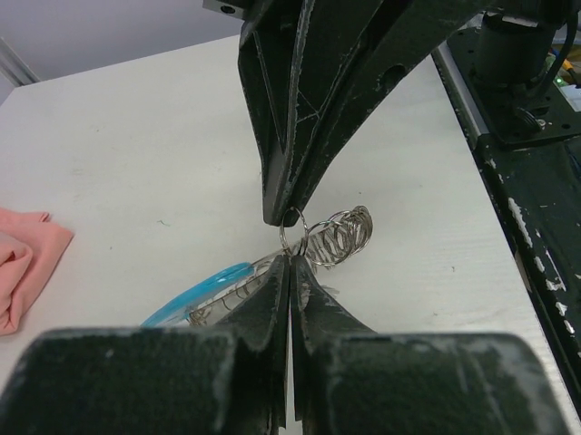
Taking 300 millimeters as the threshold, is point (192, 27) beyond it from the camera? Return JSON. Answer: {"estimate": true}
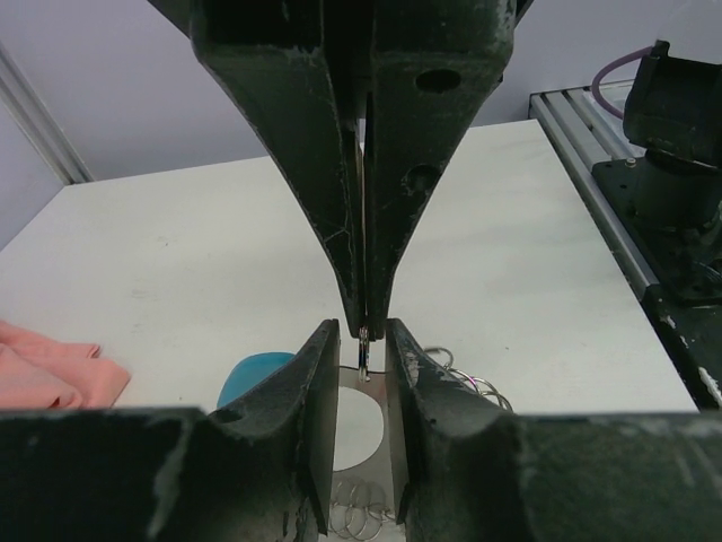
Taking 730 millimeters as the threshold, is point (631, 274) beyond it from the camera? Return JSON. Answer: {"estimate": false}
